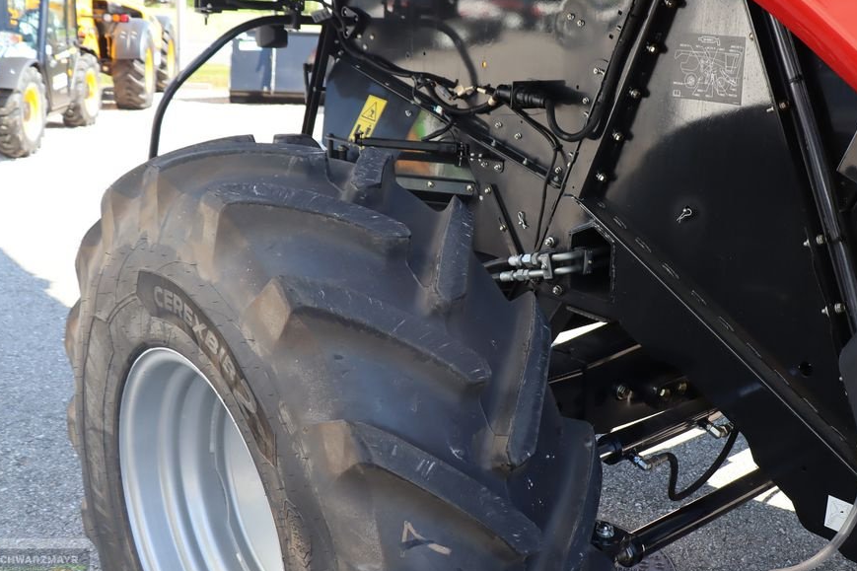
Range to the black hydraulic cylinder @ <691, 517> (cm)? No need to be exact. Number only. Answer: 492
